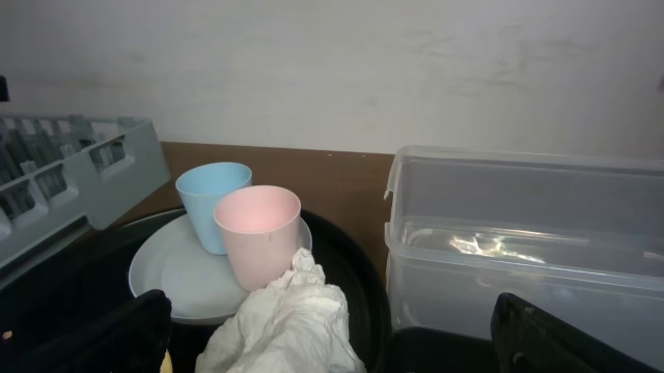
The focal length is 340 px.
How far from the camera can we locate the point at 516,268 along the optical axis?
209 millimetres

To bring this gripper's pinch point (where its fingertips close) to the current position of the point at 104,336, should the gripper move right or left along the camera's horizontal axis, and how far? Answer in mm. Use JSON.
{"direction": "left", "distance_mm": 46}

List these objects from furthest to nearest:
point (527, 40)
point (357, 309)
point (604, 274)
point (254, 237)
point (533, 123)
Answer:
point (533, 123), point (527, 40), point (357, 309), point (254, 237), point (604, 274)

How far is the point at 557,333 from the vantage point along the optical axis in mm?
70

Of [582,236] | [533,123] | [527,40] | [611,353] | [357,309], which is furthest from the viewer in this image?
[533,123]

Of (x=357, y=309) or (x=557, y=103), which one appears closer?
(x=357, y=309)

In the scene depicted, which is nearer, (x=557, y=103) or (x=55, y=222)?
(x=55, y=222)

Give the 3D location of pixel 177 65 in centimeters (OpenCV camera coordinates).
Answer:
(-28.4, -22.6, 63.1)

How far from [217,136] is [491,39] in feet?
1.71

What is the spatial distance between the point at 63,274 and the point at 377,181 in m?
0.41

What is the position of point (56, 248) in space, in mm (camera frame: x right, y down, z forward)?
(-313, 72, 383)

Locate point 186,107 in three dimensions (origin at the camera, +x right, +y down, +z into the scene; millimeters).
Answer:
(-285, -157, 670)

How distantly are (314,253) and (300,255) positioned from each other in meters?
0.06

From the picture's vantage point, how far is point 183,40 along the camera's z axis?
60.5cm

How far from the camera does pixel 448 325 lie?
260 mm

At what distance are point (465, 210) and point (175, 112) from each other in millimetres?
580

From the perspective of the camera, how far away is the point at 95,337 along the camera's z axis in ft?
0.22

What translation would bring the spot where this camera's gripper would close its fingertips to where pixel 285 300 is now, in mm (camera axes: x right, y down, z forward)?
(-33, 54, 164)

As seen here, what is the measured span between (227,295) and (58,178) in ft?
0.82

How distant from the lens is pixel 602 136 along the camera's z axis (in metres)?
0.53

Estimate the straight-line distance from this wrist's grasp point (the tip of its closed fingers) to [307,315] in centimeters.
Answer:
15.7

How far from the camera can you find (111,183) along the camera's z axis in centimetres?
44.8

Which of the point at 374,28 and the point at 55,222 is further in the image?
the point at 374,28

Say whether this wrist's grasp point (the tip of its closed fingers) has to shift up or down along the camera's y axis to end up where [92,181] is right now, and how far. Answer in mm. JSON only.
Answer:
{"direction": "up", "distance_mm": 40}

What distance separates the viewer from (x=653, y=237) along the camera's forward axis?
0.36m

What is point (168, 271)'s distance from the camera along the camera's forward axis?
355 mm

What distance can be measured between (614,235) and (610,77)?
10.51 inches
